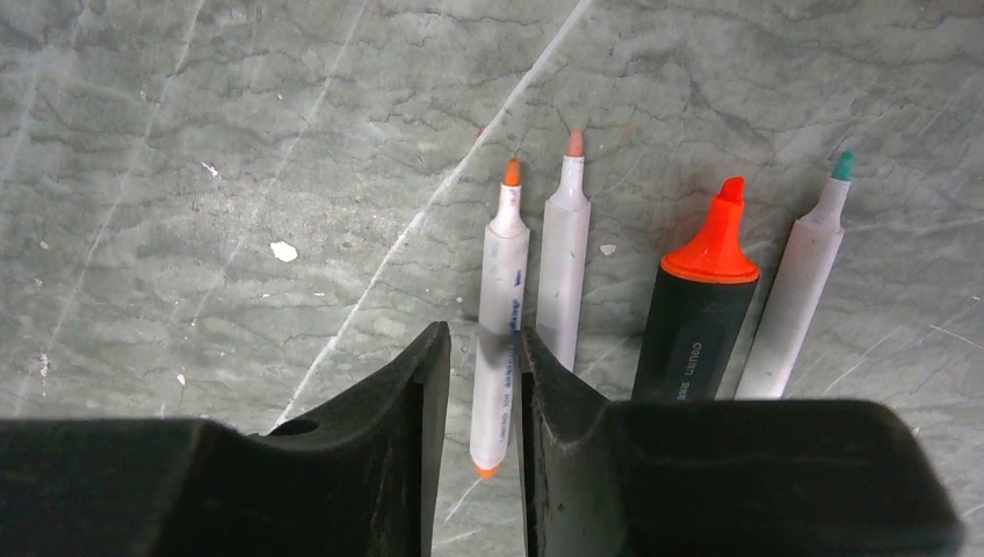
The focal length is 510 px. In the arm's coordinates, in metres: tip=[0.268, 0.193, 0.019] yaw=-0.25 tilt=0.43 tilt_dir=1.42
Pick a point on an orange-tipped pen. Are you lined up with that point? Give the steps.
Orange-tipped pen: at (511, 180)
Spot straight below the gripper: (483, 327)
Gap right in the image: about 0.008 m
Gap up in the image: about 0.045 m
Image right, in the arm's axes = (cos(yaw), sin(yaw)) = (cos(-0.25), sin(-0.25)) = (0.969, -0.247)
Image up, in the arm's axes = (-sin(yaw), cos(yaw)) = (0.247, 0.969)
Move = gap right * image right + gap up * image up = 0.008 * (0.969, -0.247) + 0.045 * (0.247, 0.969) = (0.019, 0.042) m
New position = tip + move = (0.268, 0.193) + (0.019, 0.042) = (0.287, 0.235) m
Distance to move = sqrt(0.019^2 + 0.042^2) = 0.046 m
Lined up (within 0.02 m)? 0.046 >= 0.02, so no
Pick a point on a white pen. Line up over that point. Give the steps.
White pen: at (507, 232)
Spot straight below the gripper: (483, 327)
Gap right in the image: about 0.007 m
Gap up in the image: about 0.032 m
Image right, in the arm's axes = (cos(yaw), sin(yaw)) = (cos(-0.25), sin(-0.25)) = (0.969, -0.247)
Image up, in the arm's axes = (-sin(yaw), cos(yaw)) = (0.247, 0.969)
Move = gap right * image right + gap up * image up = 0.007 * (0.969, -0.247) + 0.032 * (0.247, 0.969) = (0.015, 0.029) m
New position = tip + move = (0.268, 0.193) + (0.015, 0.029) = (0.283, 0.222) m
Distance to move = sqrt(0.015^2 + 0.029^2) = 0.033 m
Lined up before moving (within 0.02 m)? 0.033 >= 0.02, so no
